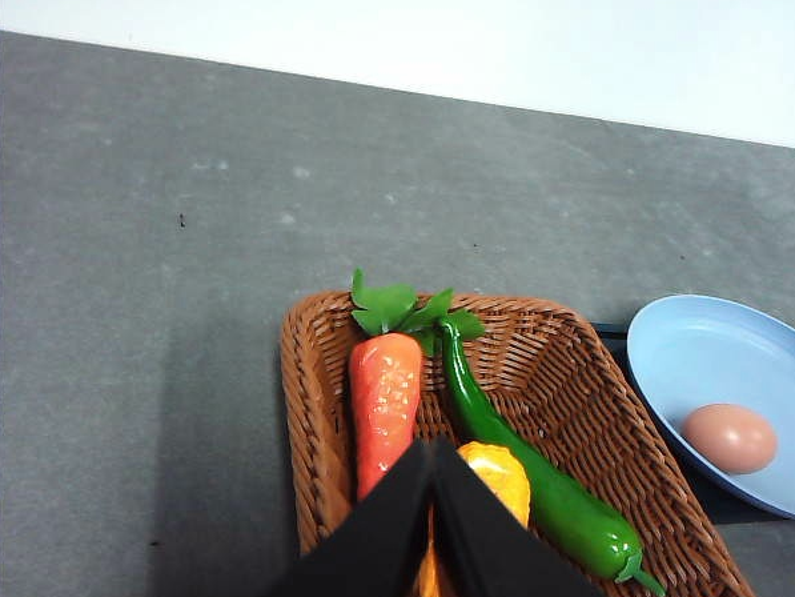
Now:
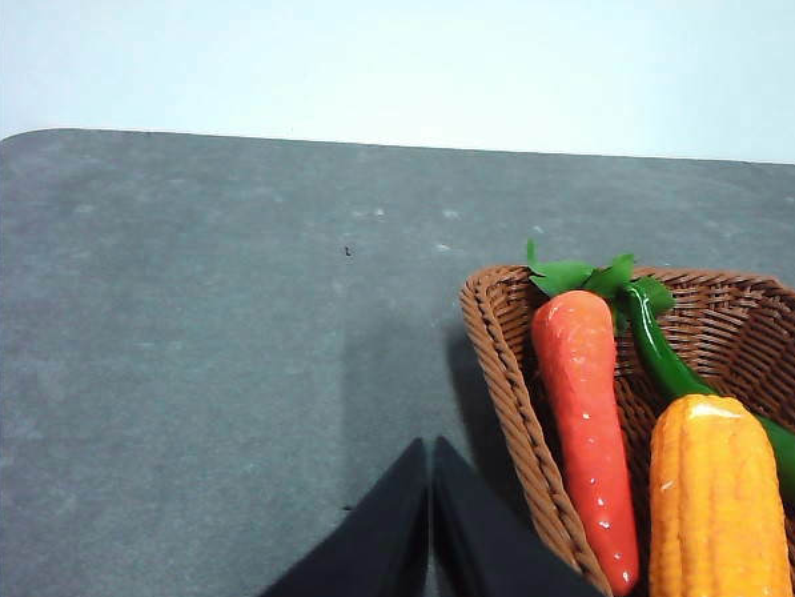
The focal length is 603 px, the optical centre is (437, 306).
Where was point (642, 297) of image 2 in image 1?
[454, 333]
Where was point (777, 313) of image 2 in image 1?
[569, 342]
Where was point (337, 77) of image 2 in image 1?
out of view
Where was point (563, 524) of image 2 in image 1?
out of view
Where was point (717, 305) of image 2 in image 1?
[523, 330]
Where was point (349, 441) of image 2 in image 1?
[163, 467]
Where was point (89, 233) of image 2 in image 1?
out of view
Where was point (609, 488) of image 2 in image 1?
hidden
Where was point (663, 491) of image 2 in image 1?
hidden
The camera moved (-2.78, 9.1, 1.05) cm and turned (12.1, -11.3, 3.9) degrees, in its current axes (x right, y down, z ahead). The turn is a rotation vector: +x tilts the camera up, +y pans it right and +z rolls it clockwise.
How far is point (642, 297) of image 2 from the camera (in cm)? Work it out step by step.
Same point in image 1: (454, 333)
Lens distortion: small
Corrected for the turn = (454, 333) rotated by (-12.1, 11.3, -3.9) degrees = (585, 461)
Shift in y = 461 - 297 = 164 px
Pixels from centre = 461 - 306 = 155 px
Depth = (focal length * move down - pixels from centre * move ahead) / shift = (603 * 9.1 - 155 * 1.05) / 164 = (5487.3 - 162.75) / 164 = 5324.55 / 164 = 32.5 cm
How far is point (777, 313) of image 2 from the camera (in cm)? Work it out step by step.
Same point in image 1: (569, 342)
Lens distortion: small
Corrected for the turn = (569, 342) rotated by (-12.1, 11.3, -3.9) degrees = (716, 466)
Shift in y = 466 - 313 = 153 px
Pixels from centre = 466 - 306 = 160 px
Depth = (focal length * move down - pixels from centre * move ahead) / shift = (603 * 9.1 - 160 * 1.05) / 153 = (5487.3 - 168) / 153 = 5319.3 / 153 = 34.8 cm
